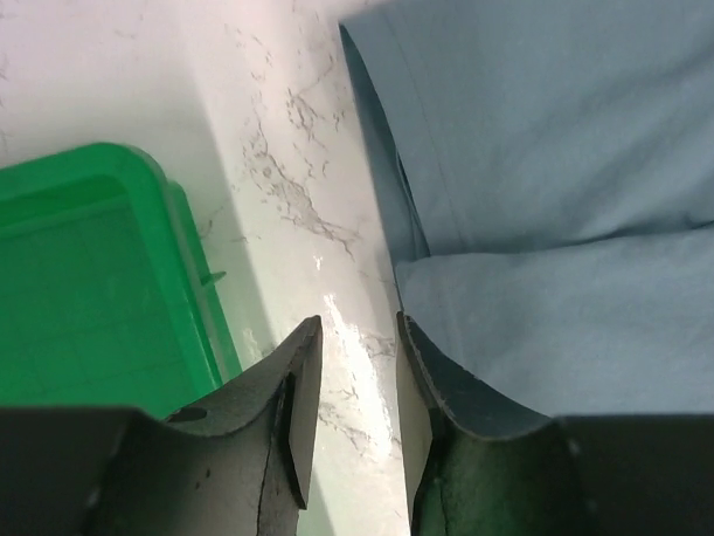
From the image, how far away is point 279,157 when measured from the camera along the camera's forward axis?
0.720 ft

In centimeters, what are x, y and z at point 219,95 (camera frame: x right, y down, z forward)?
(-6.4, -8.1, 21.4)

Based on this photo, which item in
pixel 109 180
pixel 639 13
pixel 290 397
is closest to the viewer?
pixel 290 397

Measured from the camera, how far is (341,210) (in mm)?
224

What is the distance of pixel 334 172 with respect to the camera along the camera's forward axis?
8.67 inches

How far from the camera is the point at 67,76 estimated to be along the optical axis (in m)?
0.214

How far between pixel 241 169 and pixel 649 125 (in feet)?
0.635

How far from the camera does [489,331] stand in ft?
0.773

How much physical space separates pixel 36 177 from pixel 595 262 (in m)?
0.243

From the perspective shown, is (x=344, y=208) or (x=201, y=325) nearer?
(x=201, y=325)

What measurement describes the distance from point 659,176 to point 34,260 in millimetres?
312

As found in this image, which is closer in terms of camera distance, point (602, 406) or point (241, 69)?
point (241, 69)

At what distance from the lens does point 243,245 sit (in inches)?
9.01

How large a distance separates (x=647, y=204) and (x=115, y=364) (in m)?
0.283

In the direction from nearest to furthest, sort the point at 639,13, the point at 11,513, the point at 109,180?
the point at 11,513
the point at 109,180
the point at 639,13

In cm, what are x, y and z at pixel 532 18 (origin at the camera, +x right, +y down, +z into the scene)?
(7.9, -11.2, 20.3)

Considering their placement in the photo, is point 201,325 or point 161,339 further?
point 161,339

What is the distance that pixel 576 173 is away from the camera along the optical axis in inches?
8.52

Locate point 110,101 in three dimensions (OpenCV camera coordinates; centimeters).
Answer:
(-11.6, -7.9, 21.6)

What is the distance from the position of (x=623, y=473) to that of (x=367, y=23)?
212 mm

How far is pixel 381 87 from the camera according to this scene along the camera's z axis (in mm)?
208

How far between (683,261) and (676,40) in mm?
104

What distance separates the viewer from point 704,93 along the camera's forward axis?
208 mm
